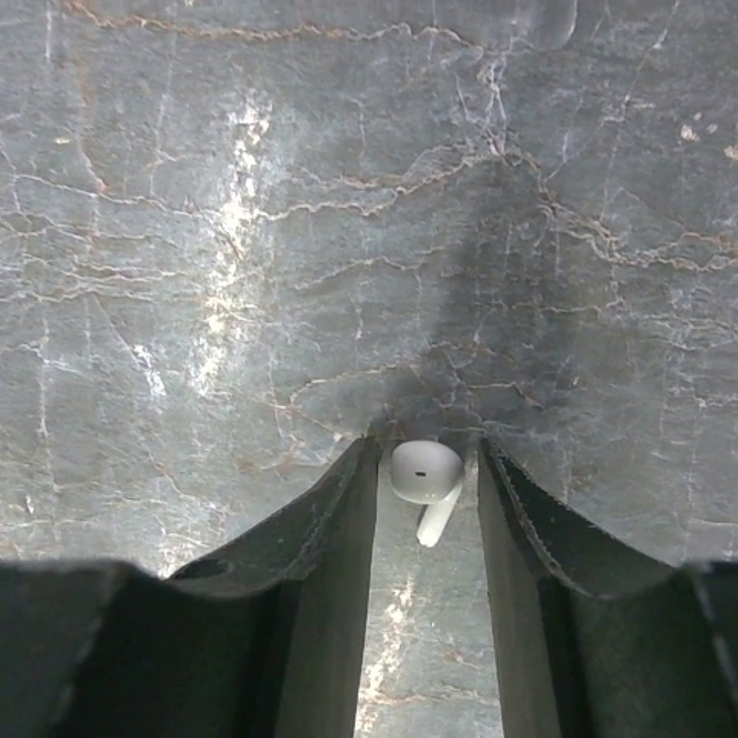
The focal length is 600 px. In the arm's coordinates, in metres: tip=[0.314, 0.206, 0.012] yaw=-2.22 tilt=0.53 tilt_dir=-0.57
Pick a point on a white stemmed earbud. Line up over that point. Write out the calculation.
White stemmed earbud: pixel (426, 468)
Where the gripper would land: (427, 453)
Error right in the picture ≈ 0.000 m
Error up in the picture ≈ -0.003 m
Picture right, in the arm's axes = (cos(yaw), sin(yaw)) = (cos(-2.22), sin(-2.22)) = (-0.605, -0.797)
Picture up, in the arm's axes = (-sin(yaw), cos(yaw)) = (0.797, -0.605)
Move = error right * picture right + error up * picture up = 0.000 * (-0.605, -0.797) + (-0.003) * (0.797, -0.605) = (-0.002, 0.002) m
Target = tip + move = (0.314, 0.206) + (-0.002, 0.002) = (0.312, 0.208) m
Length of the move = sqrt((-0.002)^2 + 0.002^2) = 0.003 m
Lined up before moving (within 0.02 m)? 0.003 < 0.02, so yes
